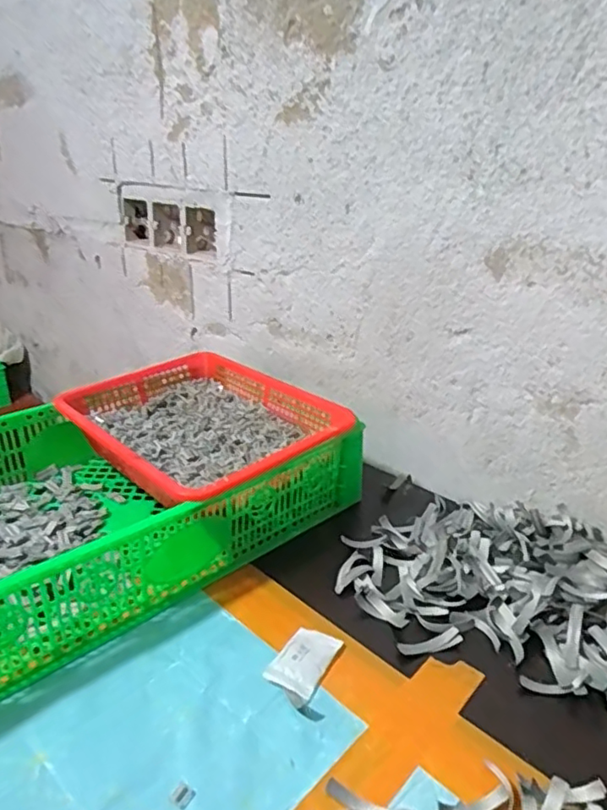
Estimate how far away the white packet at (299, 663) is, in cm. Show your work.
Edges: (337, 638), (295, 707)
True size ≈ 6.4 cm
Size in the image = √((337 − 295)² + (707 − 638)²) = 81 px
Focal length ≈ 590 px
Distance = focal length × true size ÷ size in the image = 590 × 6.4 ÷ 81 = 46.6 cm
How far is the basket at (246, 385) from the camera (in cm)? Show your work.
Edges: (53, 402), (355, 424)
True size ≈ 35.0 cm
Size in the image = √((355 − 53)² + (424 − 402)²) = 303 px
Distance = focal length × true size ÷ size in the image = 590 × 35.0 ÷ 303 = 68.2 cm
